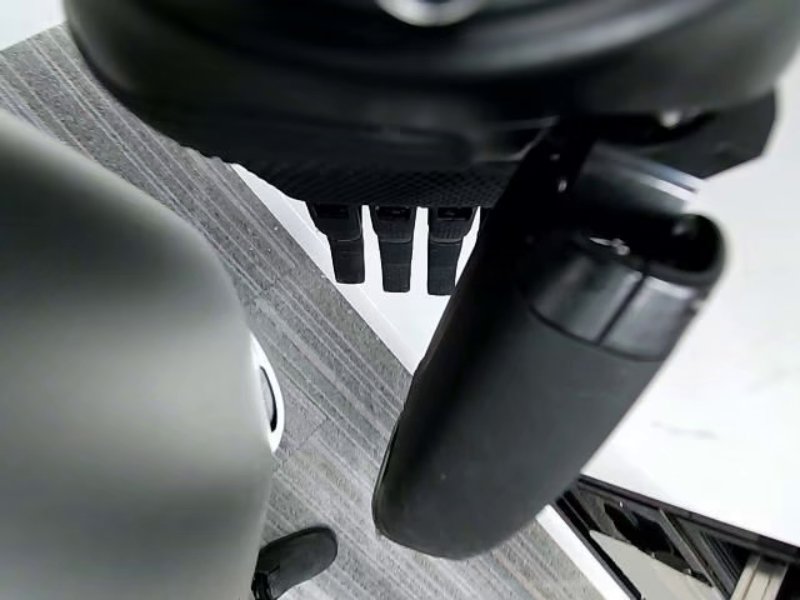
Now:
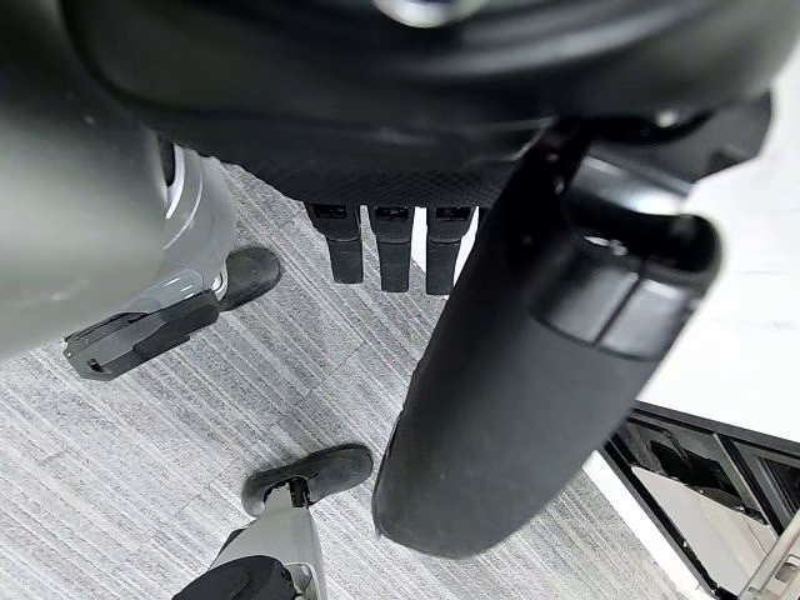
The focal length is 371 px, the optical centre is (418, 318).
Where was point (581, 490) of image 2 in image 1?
[543, 549]
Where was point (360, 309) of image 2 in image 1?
[323, 385]
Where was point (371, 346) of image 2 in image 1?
[334, 422]
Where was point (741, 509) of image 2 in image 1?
[688, 572]
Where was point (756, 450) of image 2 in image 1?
[699, 527]
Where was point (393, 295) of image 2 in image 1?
[356, 368]
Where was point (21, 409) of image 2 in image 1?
out of view
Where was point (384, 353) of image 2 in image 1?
[347, 428]
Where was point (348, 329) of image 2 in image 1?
[310, 406]
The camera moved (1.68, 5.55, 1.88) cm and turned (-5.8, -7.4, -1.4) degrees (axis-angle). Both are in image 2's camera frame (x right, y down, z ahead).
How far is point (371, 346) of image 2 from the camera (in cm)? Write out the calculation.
In image 1: (334, 422)
Lens distortion: small
Without the rotation = (334, 422) rotated by (5.8, 7.4, 1.4) degrees = (383, 379)
Disparity in y = 379 - 346 = 33 px
Pixels from centre = 379 - 318 = 61 px
Depth = (focal length · move down - pixels from centre · move ahead) / disparity = (371 · 5.55 - 61 · 1.88) / 33 = (2059.05 - 114.68) / 33 = 1944.37 / 33 = 58.9 cm
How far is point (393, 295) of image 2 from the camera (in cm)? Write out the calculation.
In image 1: (356, 368)
Lens distortion: small
Without the rotation = (356, 368) rotated by (5.8, 7.4, 1.4) degrees = (404, 329)
Disparity in y = 329 - 295 = 34 px
Pixels from centre = 329 - 318 = 11 px
Depth = (focal length · move down - pixels from centre · move ahead) / disparity = (371 · 5.55 - 11 · 1.88) / 34 = (2059.05 - 20.68) / 34 = 2038.37 / 34 = 60.0 cm
